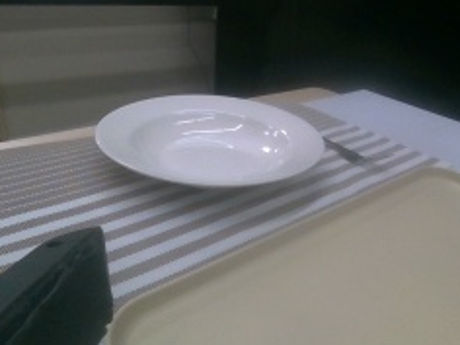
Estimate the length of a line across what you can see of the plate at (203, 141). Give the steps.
True size ≈ 20.8 cm
Opposite edges: (96, 141), (322, 141)
Apparent size = 322 - 96 = 226 px
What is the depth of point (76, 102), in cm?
151.1
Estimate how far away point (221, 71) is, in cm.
157.3
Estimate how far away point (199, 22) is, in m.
1.698
